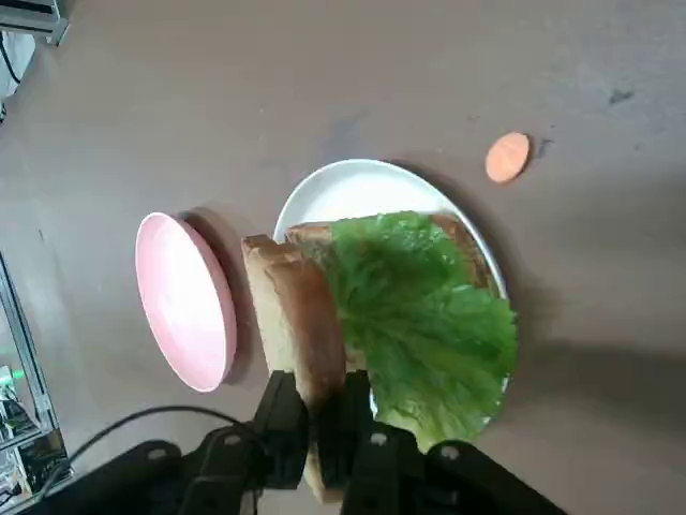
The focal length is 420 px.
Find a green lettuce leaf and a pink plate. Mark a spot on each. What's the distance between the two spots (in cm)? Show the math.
Green lettuce leaf: at (436, 338), depth ≈ 20.2 cm
Pink plate: at (184, 290), depth ≈ 47.1 cm
Gap across the image ≈ 22.8 cm
Depth gap = 47.1 - 20.2 = 26.9 cm
Total distance = √(gap across the image² + depth gap²) = √(22.8² + 26.9²) = 35.3 cm
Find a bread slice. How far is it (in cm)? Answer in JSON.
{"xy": [301, 333], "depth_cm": 12.6}
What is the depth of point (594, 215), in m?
0.177
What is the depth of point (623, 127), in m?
0.163
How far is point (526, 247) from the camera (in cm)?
20.0
